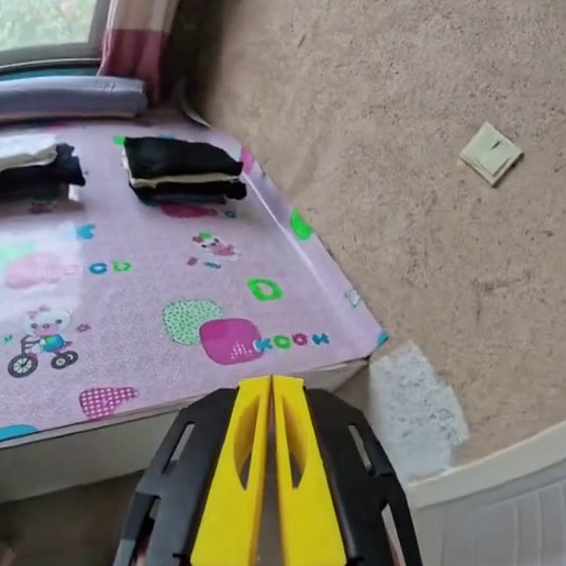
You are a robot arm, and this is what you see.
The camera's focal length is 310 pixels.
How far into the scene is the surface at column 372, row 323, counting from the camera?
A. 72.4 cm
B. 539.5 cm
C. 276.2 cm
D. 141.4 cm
A. 72.4 cm

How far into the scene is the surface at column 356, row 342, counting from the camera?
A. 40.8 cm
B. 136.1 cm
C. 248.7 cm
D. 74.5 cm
D. 74.5 cm

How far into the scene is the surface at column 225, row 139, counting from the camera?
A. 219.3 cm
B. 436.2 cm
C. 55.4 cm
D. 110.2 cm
D. 110.2 cm

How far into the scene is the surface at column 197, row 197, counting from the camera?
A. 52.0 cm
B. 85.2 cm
B. 85.2 cm

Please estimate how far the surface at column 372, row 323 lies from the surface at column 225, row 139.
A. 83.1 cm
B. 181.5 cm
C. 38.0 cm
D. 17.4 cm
A. 83.1 cm

